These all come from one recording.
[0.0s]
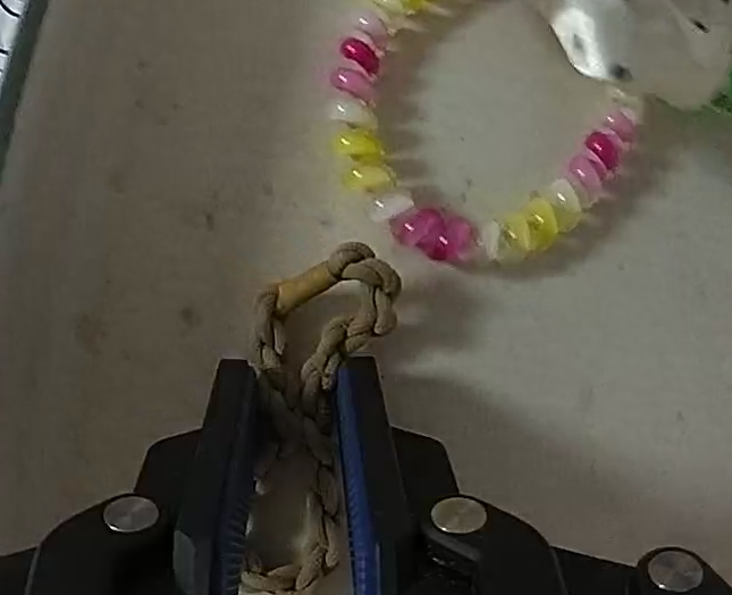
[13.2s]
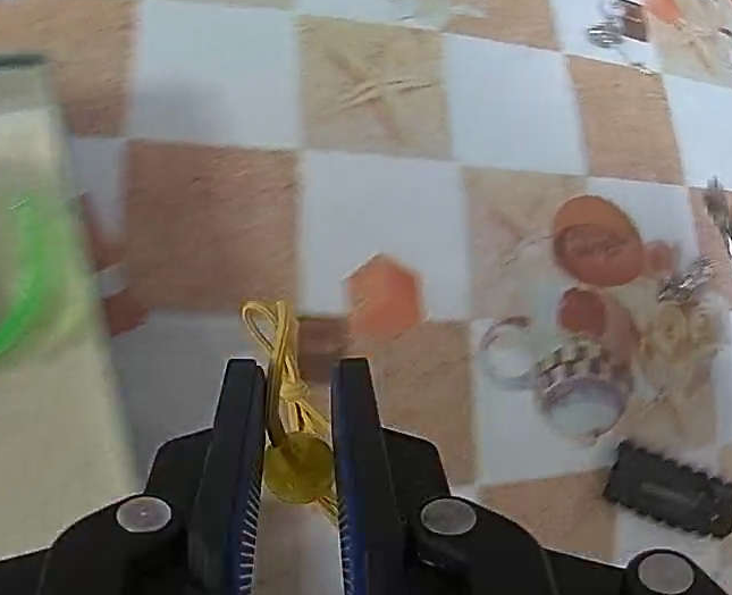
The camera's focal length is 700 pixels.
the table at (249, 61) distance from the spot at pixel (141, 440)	153 mm
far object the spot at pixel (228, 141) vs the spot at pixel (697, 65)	The spot at pixel (697, 65)
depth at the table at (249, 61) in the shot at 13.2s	269 mm
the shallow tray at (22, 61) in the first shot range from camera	106 mm
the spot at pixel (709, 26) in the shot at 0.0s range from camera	115 mm
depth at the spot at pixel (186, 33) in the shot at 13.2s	262 mm
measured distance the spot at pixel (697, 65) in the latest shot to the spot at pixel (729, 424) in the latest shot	200 mm
